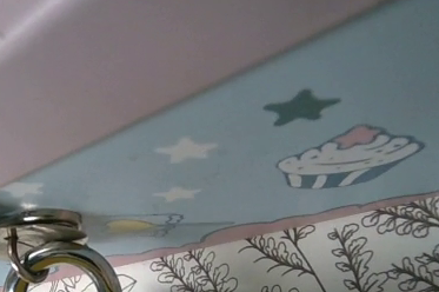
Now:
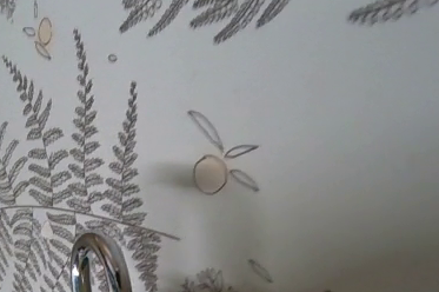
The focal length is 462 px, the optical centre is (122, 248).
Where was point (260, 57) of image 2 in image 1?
out of view
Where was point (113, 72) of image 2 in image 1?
out of view
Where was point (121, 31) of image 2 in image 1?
out of view
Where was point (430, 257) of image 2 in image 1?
out of view
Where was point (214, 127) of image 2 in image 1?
out of view
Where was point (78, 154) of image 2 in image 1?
out of view
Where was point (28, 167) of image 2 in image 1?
out of view
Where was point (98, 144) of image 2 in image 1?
out of view
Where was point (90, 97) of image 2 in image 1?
out of view
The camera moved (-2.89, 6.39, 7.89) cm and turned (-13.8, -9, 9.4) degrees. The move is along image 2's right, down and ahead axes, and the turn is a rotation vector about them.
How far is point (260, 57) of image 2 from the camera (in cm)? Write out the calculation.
In image 1: out of view, so can't triangulate
Estimated depth ≈ 7.9 cm
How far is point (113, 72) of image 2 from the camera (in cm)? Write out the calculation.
In image 1: out of view, so can't triangulate
Estimated depth ≈ 11.0 cm
